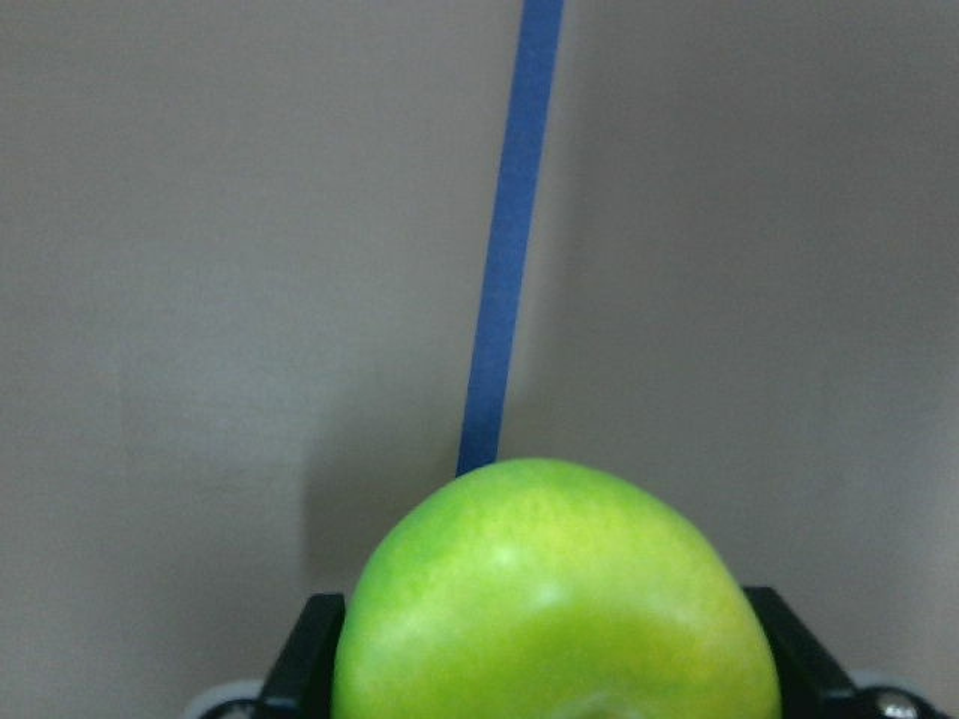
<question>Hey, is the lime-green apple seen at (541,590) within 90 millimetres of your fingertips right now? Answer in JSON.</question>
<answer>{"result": true}</answer>
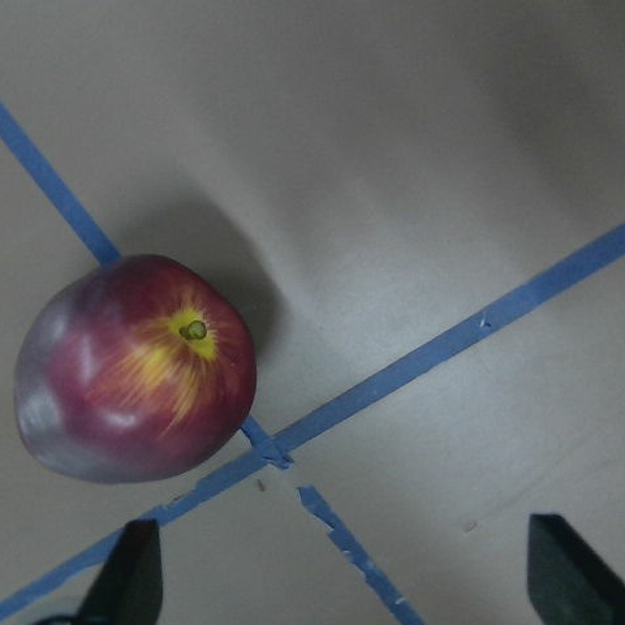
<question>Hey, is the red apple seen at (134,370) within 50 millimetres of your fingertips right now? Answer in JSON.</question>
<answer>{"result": false}</answer>
